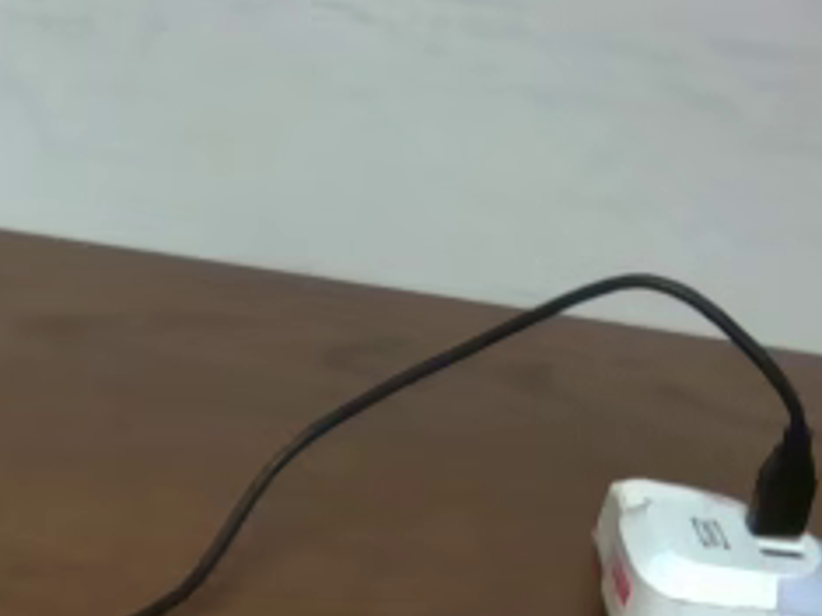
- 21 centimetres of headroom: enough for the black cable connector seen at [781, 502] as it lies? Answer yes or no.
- yes
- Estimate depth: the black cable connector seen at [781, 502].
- About 34.0 centimetres from the camera.
